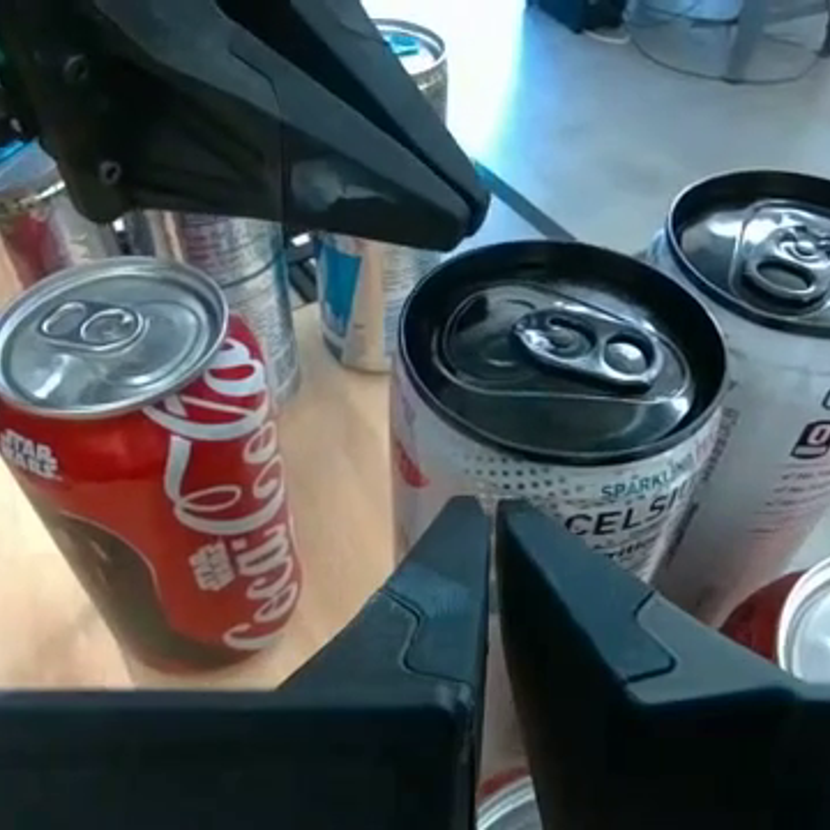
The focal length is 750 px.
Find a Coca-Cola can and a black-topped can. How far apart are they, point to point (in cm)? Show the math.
Coca-Cola can: pixel (127, 376), depth ≈ 16.2 cm
Black-topped can: pixel (559, 367), depth ≈ 12.0 cm
Offset across the image ≈ 8.6 cm
Depth offset = 16.2 − 12.0 = 4.2 cm
Total distance = √(offset across the image² + depth offset²) = √(8.6² + 4.2²) = 9.6 cm
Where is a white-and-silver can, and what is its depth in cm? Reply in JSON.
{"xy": [819, 273], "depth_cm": 14.0}
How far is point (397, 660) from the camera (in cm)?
6.2
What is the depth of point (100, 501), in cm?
16.7
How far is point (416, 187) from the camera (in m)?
0.131
